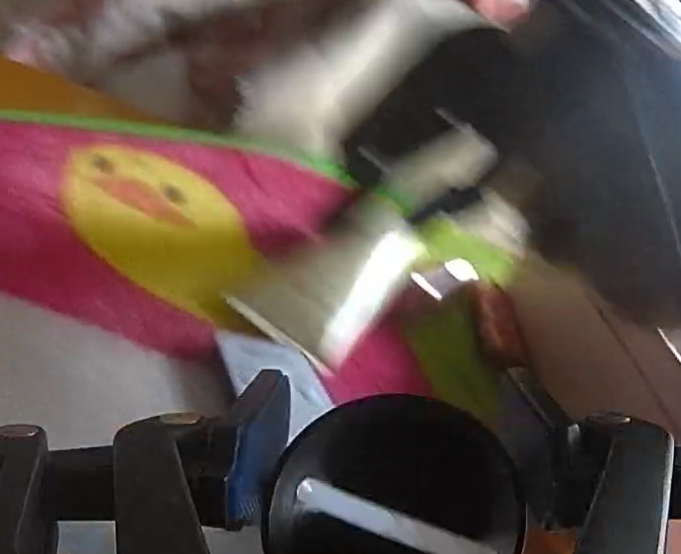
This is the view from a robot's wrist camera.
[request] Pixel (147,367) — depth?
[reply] ~217 millimetres
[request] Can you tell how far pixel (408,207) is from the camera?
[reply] ~305 millimetres
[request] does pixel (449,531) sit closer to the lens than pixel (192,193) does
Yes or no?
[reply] yes
